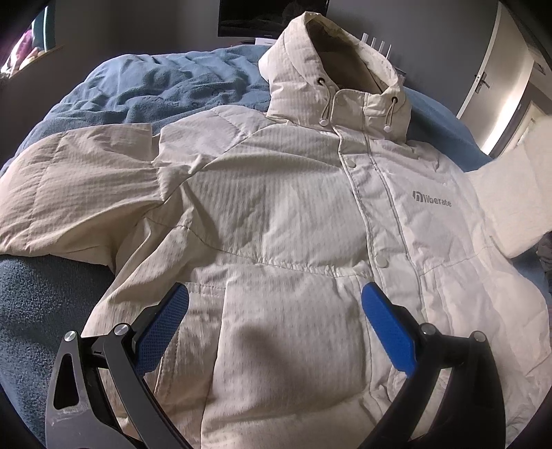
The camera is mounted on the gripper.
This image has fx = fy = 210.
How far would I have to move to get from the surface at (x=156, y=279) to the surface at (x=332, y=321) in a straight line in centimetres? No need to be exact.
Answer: 13 centimeters.
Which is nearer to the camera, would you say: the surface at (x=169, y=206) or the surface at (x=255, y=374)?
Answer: The surface at (x=255, y=374).
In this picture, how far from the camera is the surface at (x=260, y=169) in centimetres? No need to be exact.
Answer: 24 centimeters.
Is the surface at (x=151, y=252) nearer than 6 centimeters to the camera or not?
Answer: No.
